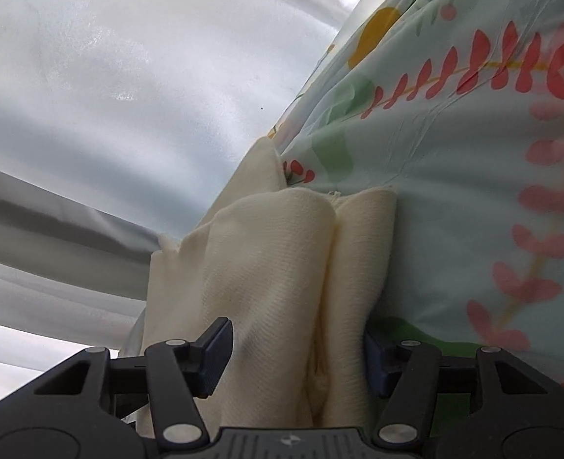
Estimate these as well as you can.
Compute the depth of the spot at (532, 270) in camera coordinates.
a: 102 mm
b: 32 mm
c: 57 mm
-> a
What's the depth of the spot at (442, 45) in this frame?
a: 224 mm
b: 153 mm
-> b
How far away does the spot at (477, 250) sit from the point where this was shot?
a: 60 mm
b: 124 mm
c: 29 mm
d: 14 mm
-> b
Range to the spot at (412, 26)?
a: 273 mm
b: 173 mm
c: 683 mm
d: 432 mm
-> b
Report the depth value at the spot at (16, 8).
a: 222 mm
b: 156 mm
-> a
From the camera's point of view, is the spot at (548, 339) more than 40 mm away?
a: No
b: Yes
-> b
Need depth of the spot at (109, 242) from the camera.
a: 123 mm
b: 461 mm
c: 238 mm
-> b
